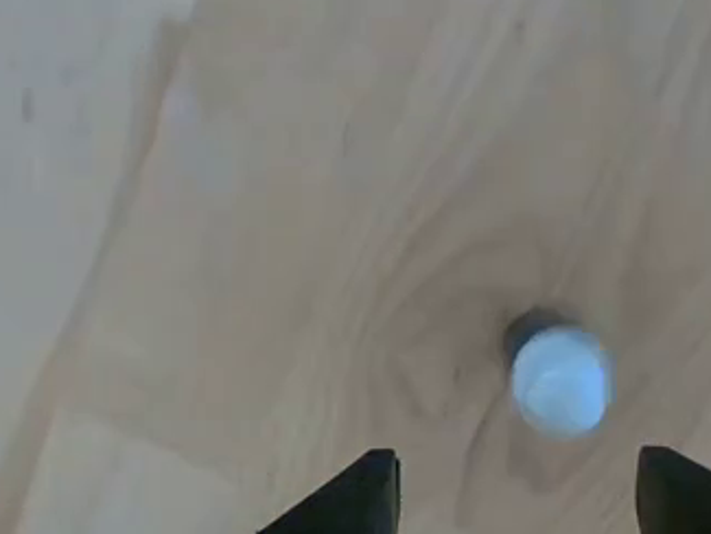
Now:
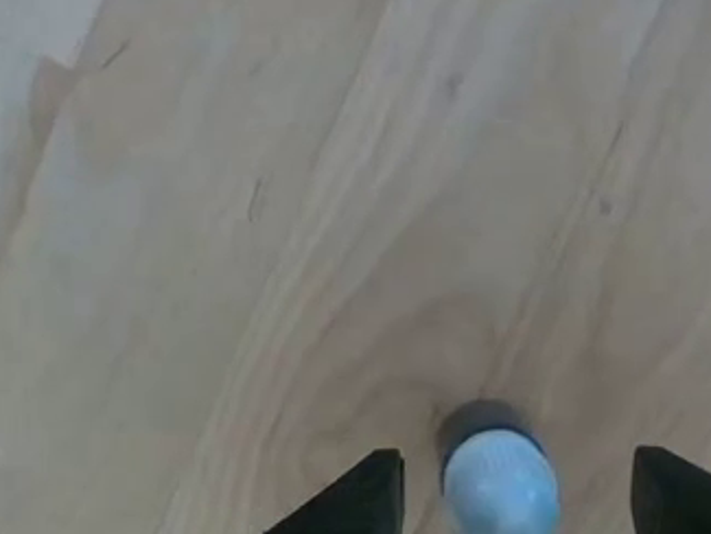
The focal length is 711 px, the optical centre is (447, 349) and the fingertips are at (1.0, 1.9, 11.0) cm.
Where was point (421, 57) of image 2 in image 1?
[491, 8]
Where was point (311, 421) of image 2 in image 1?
[393, 327]
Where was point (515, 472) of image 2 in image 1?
[574, 364]
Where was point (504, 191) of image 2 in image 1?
[562, 127]
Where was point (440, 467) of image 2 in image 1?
[506, 363]
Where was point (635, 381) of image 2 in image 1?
[673, 295]
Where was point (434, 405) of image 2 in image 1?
[501, 313]
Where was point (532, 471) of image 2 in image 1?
[589, 363]
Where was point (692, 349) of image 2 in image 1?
out of view
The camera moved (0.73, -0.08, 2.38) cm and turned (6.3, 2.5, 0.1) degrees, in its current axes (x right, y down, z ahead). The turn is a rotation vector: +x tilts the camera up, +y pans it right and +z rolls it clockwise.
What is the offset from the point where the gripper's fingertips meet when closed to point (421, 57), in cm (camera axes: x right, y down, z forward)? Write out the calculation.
Match in image 1: (491, 8)
Lens distortion: small
Without the rotation = (491, 8) rotated by (-6.3, -2.5, -0.1) degrees = (458, 100)
Disparity in y = 100 - 57 = 43 px
Pixels from centre = 100 - 349 = -249 px
Depth = (focal length * move down - pixels from centre * move ahead) / disparity = (711 * (-0.08) - (-249) * 2.38) / 43 = (-56.88 - (-592.62)) / 43 = 535.74 / 43 = 12.5 cm
Right of the camera = (x - centre x) * depth / focal length = (421 - 447) * 12.5 / 711 = -0.5 cm
Down from the camera = (y - centre y) * depth / focal length = (57 - 349) * 12.5 / 711 = -5.1 cm
From the fingertips = (right, down, depth) - fingertips = (-0.5, -5.1, 12.5) - (1.0, 1.9, 11.0) = (-1.5, -7.0, 1.5) cm
Is that point where the fingertips would close? no
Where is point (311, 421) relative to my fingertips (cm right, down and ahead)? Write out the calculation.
Match in image 1: (393, 327)
Lens distortion: small
Without the rotation = (393, 327) rotated by (-6.3, -2.5, -0.1) degrees = (361, 406)
Disparity in x = 361 - 311 = 50 px
Pixels from centre = 361 - 447 = -86 px
Depth = (focal length * move right - pixels from centre * move ahead) / disparity = (711 * 0.73 - (-86) * 2.38) / 50 = (519.03 - (-204.68)) / 50 = 723.71 / 50 = 14.5 cm
Right of the camera = (x - centre x) * depth / focal length = (311 - 447) * 14.5 / 711 = -2.8 cm
Down from the camera = (y - centre y) * depth / focal length = (421 - 349) * 14.5 / 711 = 1.5 cm
From the fingertips = (right, down, depth) - fingertips = (-2.8, 1.5, 14.5) - (1.0, 1.9, 11.0) = (-3.8, -0.4, 3.5) cm
Is that point where the fingertips would close? no
